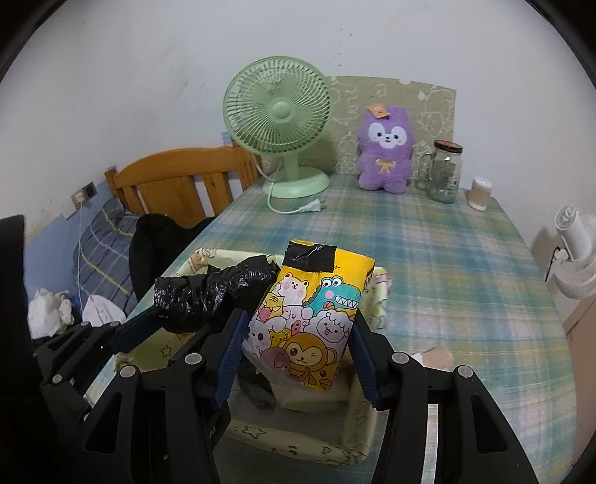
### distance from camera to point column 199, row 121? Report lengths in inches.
24.3in

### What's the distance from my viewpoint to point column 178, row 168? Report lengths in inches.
29.1in

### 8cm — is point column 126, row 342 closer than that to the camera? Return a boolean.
False

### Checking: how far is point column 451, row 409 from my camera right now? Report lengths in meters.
0.051m

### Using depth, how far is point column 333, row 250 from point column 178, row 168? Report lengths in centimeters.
83.7cm

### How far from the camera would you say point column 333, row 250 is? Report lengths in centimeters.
12.5cm

